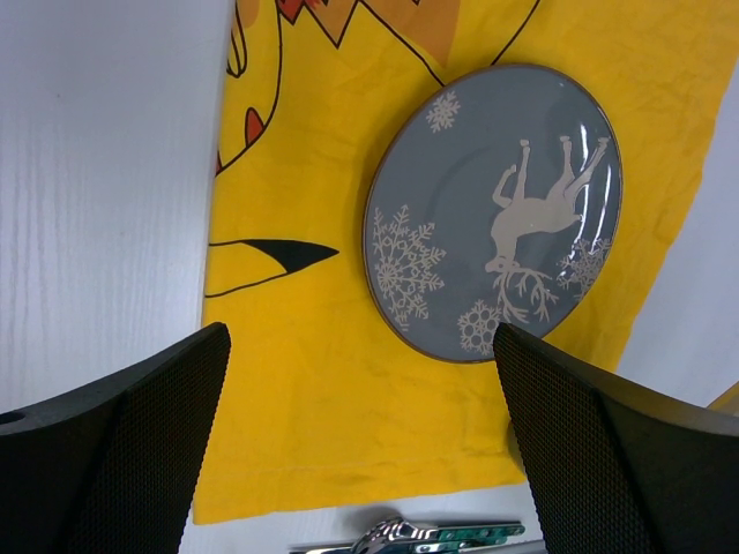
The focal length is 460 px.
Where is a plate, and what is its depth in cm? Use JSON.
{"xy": [493, 204], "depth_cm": 32.5}
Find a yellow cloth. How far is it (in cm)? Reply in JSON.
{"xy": [337, 416], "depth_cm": 34.4}
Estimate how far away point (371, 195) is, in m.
0.28
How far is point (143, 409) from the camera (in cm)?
9.3
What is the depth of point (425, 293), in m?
0.33
